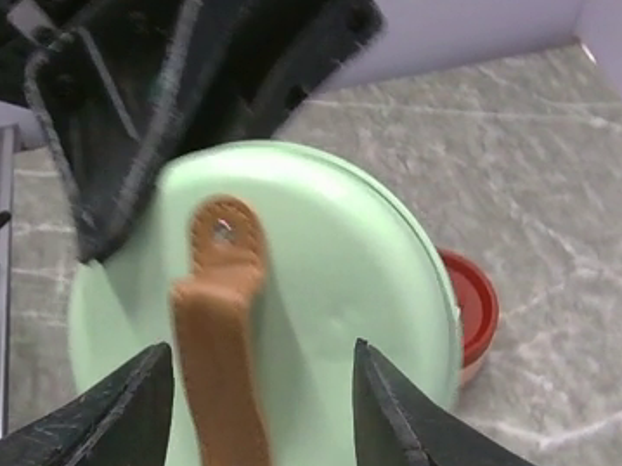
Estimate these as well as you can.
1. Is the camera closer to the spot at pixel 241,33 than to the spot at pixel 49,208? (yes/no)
yes
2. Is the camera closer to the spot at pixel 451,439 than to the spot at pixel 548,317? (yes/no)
yes
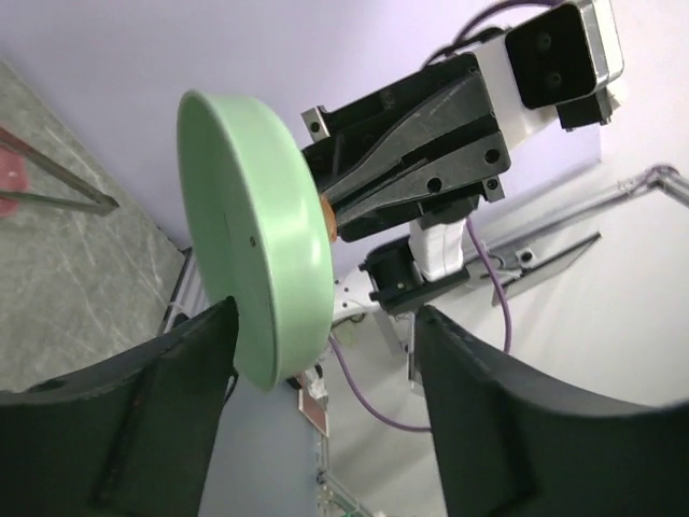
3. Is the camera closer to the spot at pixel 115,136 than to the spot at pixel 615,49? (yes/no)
no
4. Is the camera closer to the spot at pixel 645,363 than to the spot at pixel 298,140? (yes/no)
no
